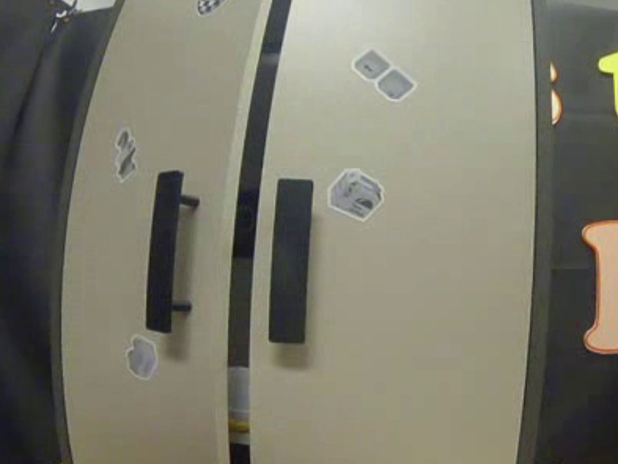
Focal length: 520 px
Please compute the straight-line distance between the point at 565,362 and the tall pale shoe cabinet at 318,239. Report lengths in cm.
About 77.8 centimetres
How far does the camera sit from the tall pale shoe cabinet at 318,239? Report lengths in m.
About 0.391 metres
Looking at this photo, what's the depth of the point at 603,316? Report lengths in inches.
About 35.3 inches
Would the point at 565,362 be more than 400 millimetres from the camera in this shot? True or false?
True
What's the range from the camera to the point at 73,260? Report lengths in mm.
About 515 millimetres
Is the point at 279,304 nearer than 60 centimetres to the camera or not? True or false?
True
